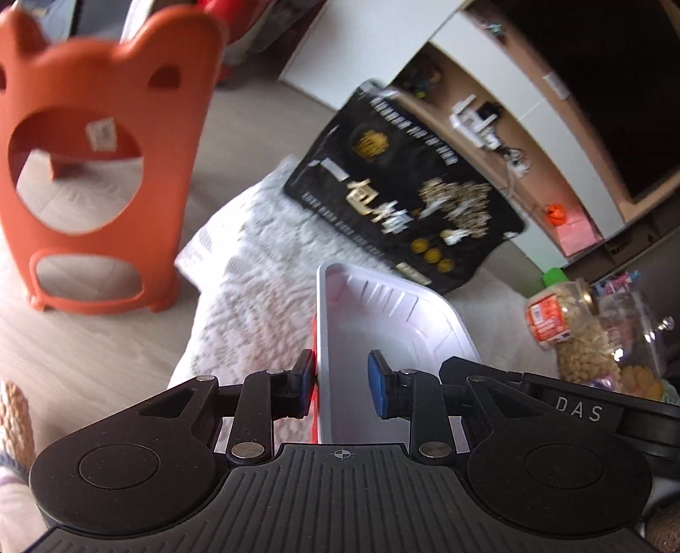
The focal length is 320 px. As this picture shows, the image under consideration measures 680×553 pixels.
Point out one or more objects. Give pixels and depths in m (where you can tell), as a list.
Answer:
- orange bear-shaped stool (98, 170): 0.621 m
- black snack bag (404, 200): 0.318 m
- white lace cloth (255, 272)

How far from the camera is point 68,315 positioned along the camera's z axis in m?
0.467

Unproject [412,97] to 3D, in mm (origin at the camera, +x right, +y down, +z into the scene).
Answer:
(357, -907, 1361)

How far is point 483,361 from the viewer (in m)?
0.418

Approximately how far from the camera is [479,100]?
1473mm

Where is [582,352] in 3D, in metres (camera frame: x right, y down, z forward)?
(0.507, 0.151, 0.514)

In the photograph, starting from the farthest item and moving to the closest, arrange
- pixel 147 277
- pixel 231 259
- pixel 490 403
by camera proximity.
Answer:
pixel 147 277, pixel 231 259, pixel 490 403

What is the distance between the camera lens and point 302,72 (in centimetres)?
125.2

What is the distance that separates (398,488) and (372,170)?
0.297 meters

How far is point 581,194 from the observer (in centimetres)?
144.1

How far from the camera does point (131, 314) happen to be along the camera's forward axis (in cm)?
55.6

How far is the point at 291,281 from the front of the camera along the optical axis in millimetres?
301

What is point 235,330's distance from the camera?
24.8 centimetres

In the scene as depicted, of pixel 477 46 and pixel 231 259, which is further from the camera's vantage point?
pixel 477 46

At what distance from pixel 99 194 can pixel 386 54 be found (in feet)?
4.053

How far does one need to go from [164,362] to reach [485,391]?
0.638 m

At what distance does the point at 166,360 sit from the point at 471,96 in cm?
184.5

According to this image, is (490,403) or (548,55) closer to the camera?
(490,403)
